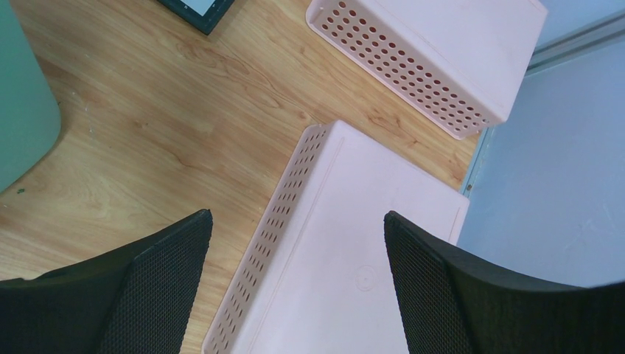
* **fingers to the pink perforated basket at (346, 251) forward along the tool axis:** 6.3 cm
* **sideways offset of the pink perforated basket at (346, 251) from fingertips:** right 4.2 cm
